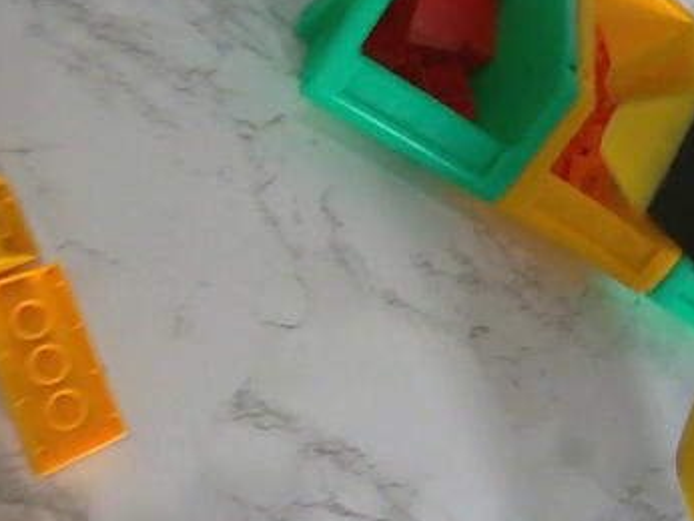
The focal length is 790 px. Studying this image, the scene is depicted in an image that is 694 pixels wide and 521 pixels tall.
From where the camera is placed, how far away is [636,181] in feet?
0.722

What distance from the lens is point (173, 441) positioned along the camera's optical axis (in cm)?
29.0

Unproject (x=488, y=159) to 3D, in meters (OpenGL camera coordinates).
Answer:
(0.068, 0.050, -0.388)

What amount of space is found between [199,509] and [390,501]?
91 mm

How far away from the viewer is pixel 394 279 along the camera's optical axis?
15.03 inches

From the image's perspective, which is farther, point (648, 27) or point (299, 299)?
point (648, 27)

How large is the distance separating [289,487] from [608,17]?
13.95 inches

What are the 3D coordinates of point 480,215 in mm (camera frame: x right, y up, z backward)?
(72, 25, -436)

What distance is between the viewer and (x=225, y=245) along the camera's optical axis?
0.327 meters

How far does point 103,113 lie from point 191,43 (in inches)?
2.41

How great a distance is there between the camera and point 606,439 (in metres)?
0.448

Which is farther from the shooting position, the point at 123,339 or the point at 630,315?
the point at 630,315

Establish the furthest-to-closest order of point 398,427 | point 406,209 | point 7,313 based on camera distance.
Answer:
point 406,209 → point 398,427 → point 7,313

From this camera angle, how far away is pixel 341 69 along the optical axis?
13.41 inches

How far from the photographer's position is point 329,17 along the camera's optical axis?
14.36 inches

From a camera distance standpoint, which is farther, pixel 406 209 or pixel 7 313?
pixel 406 209

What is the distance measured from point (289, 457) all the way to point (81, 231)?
121 mm

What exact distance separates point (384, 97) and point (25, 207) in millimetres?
165

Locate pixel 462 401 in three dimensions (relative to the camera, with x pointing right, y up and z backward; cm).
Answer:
(5.4, -6.6, -38.8)

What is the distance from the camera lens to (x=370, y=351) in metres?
0.360

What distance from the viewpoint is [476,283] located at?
0.418m

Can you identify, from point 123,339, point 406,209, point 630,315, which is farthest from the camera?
point 630,315

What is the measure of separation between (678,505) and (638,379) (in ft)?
0.232
